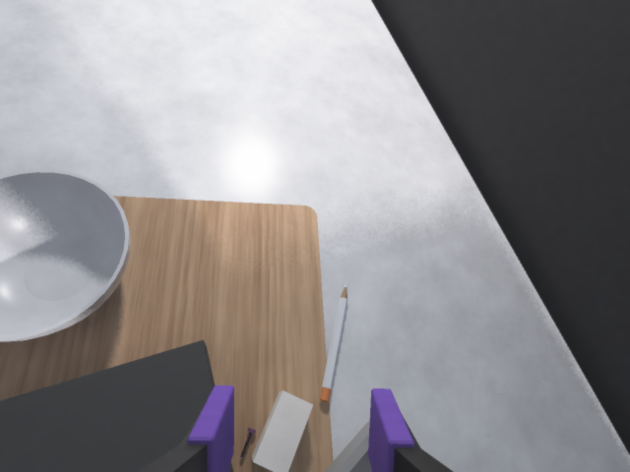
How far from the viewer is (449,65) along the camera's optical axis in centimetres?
51.1

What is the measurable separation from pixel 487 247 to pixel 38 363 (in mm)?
483

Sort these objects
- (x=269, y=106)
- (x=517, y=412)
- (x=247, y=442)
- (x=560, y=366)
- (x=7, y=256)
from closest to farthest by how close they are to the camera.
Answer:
(x=247, y=442)
(x=7, y=256)
(x=517, y=412)
(x=560, y=366)
(x=269, y=106)

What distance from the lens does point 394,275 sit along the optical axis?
39.8 centimetres

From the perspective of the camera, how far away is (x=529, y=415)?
35.8 cm

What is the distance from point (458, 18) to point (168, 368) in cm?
54.9

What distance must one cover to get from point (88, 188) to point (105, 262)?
7.1cm

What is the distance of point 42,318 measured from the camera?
30.1cm

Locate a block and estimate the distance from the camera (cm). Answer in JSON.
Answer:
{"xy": [282, 433], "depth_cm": 28.0}

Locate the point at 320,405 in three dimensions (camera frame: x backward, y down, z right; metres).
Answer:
(-0.324, 0.157, 0.005)

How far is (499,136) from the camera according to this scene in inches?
17.89

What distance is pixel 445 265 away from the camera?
1.367 feet

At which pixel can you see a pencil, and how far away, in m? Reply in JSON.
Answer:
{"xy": [334, 347], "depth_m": 0.341}

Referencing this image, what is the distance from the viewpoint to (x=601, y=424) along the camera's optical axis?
0.369 meters

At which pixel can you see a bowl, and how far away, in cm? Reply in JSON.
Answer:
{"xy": [56, 251], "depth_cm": 33.5}

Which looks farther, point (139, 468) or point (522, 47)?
point (522, 47)

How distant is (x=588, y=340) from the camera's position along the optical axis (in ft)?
1.307

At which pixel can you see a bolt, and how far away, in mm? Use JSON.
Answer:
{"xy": [245, 445], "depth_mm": 295}

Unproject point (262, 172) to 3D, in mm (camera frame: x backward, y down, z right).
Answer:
(-424, -77, -64)

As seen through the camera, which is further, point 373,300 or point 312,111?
point 312,111

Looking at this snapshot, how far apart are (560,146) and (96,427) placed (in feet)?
1.667
